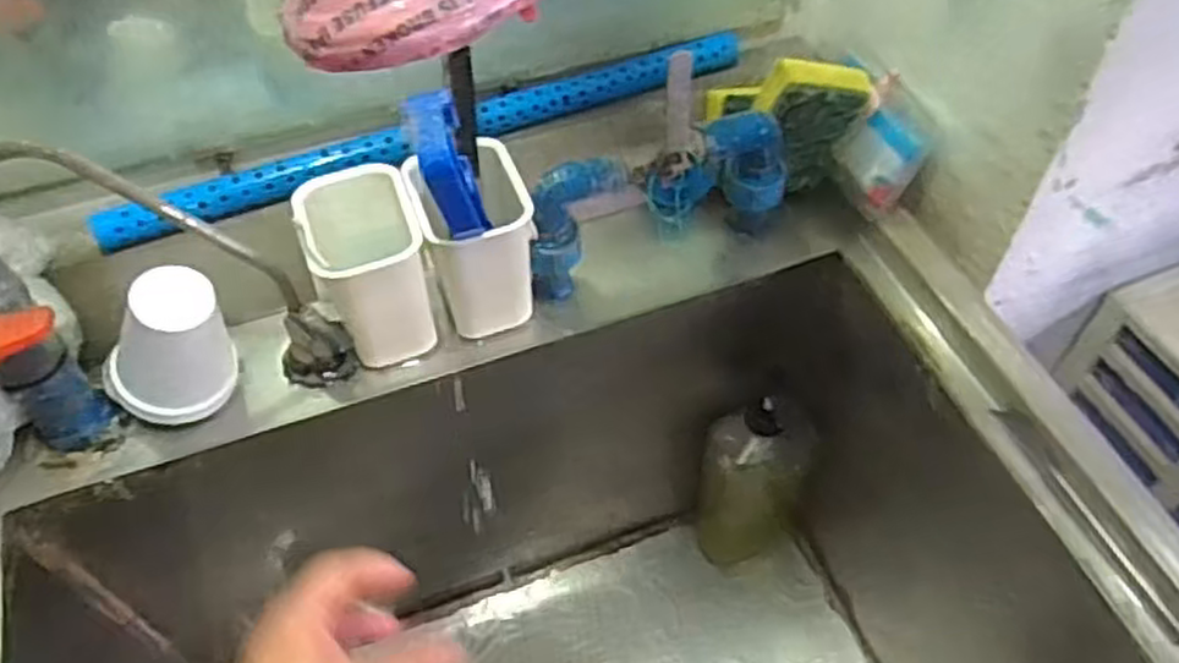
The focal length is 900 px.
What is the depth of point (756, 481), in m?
0.840
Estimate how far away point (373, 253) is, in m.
0.574
